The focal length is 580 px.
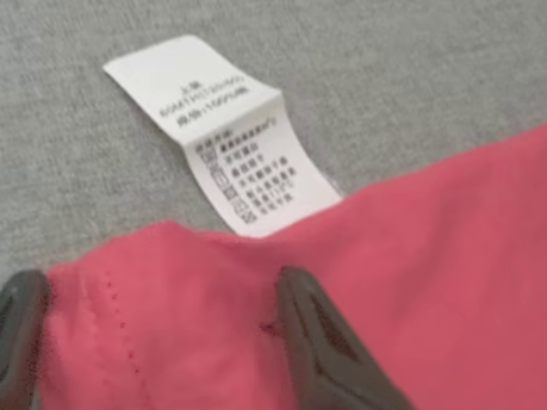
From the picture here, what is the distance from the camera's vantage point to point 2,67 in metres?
0.133

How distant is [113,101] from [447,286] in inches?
3.31

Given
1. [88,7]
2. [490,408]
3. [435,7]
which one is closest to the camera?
[490,408]

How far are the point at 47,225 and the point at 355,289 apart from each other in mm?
64

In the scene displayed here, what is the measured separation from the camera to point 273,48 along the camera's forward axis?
0.157 metres

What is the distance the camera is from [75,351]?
9.7cm

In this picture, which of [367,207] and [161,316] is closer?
[161,316]

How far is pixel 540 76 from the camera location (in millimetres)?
176

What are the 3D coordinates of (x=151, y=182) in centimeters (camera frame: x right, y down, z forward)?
(-2.7, -0.5, 12.7)

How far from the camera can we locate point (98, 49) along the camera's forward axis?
0.468ft

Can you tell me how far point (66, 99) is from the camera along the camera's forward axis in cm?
13.2

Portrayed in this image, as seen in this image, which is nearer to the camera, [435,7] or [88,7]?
[88,7]

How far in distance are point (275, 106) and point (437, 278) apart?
0.053m

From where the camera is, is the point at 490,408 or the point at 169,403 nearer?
the point at 169,403

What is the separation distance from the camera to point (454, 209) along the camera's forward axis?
139 mm

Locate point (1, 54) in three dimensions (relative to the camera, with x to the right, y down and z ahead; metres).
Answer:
(-0.065, -0.037, 0.135)

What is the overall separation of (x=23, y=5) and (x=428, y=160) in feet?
0.357

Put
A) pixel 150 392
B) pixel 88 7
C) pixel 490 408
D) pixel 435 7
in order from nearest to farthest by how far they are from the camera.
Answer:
pixel 150 392 → pixel 490 408 → pixel 88 7 → pixel 435 7

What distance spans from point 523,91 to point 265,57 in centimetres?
7.0

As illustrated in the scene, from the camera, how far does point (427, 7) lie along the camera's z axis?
0.181 m

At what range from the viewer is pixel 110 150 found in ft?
0.420

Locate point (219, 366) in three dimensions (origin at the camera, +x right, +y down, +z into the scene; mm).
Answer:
(-9, 28, 101)

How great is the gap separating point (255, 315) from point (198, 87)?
6.0cm
